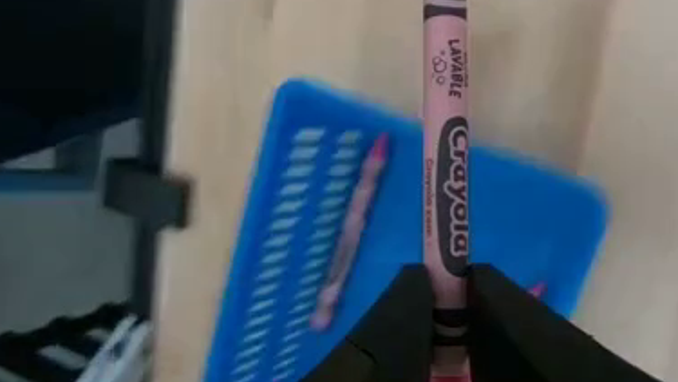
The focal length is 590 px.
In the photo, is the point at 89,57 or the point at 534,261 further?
the point at 89,57

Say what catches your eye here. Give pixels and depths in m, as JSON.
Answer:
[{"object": "pinkish-red crayon", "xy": [447, 109], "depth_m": 0.108}, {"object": "blue tray", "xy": [299, 238], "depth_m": 0.234}]

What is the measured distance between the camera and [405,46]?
23.3 centimetres

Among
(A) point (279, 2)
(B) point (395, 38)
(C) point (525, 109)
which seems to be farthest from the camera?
(A) point (279, 2)

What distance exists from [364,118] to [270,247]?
6.1 centimetres

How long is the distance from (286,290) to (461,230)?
147 millimetres

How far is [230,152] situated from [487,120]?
0.126m

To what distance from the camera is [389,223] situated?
244 mm

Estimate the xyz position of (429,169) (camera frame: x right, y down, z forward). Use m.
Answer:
(0.017, -0.004, 0.110)

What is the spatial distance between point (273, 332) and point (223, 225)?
6.8 centimetres

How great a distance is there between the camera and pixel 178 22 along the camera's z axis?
294 mm

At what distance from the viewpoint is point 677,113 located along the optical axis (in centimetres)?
18.4

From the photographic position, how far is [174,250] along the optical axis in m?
0.311

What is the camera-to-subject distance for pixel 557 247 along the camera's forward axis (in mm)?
208

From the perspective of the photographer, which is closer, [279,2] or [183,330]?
[279,2]

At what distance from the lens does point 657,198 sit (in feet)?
0.623

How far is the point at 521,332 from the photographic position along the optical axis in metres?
0.076

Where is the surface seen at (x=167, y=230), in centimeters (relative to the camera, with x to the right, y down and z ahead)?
(-8.7, 2.0, 31.2)
